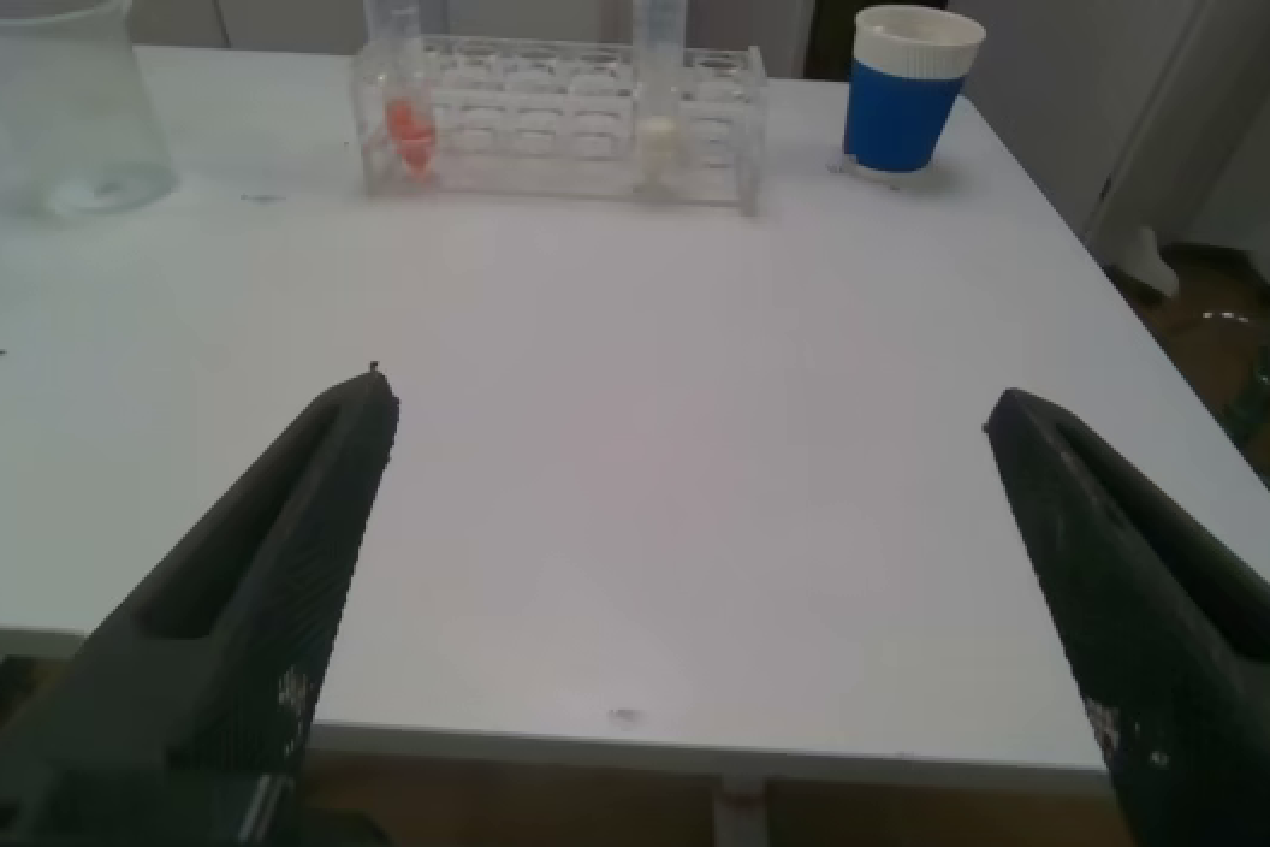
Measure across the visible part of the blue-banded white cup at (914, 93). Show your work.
True span ≈ 6.4 cm
Opposite edges: (850, 87), (955, 98)
Apparent span = √((955 − 850)² + (98 − 87)²) = 106 px
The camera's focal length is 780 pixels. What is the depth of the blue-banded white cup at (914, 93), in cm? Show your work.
Depth = focal length × true span / apparent span = 780 × 6.4 / 106 = 47.1 cm
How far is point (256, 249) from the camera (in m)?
0.427
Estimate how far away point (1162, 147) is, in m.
1.492
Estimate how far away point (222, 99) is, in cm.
57.3
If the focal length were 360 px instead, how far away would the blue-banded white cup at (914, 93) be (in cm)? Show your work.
Depth = focal length × true span / apparent span = 360 × 6.4 / 106 = 21.7 cm
